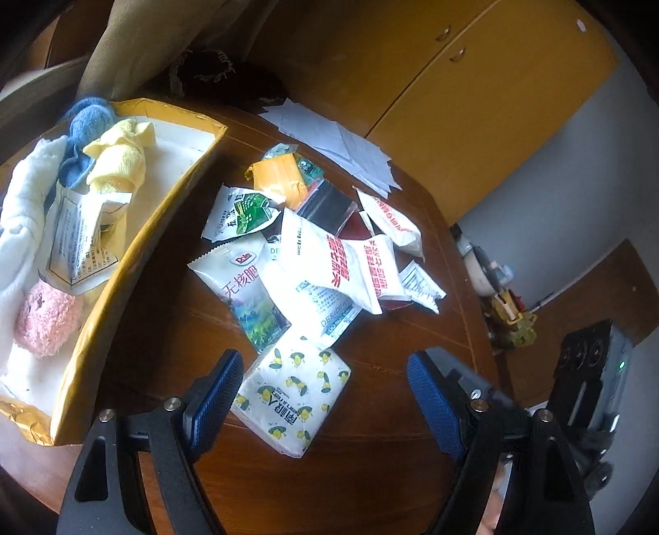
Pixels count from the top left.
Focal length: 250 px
[request] I need the depth offset of the surface at <188, 386> relative to the surface at <481, 410>, please. (in centimeters) Just the number.
[reply] 5.9
[request] How much further from the camera does the surface at <275, 126> appear to be than the surface at <445, 358>? (in centimeters) Just the number.
[reply] 26.0
[request] Quick check: how far is the surface at <133, 157> from the surface at <481, 410>? (in centimeters) Just the number.
[reply] 24.6
[request] I'm checking: the surface at <133, 157> further than 7cm from the camera?
[reply] Yes
[request] What's the range from the camera to the surface at <502, 241>? (in centimeters) Just the number.
[reply] 153.4
[request] How distant is the surface at <407, 459> from the surface at <188, 386>? (in centimeters) Just the number.
[reply] 18.6
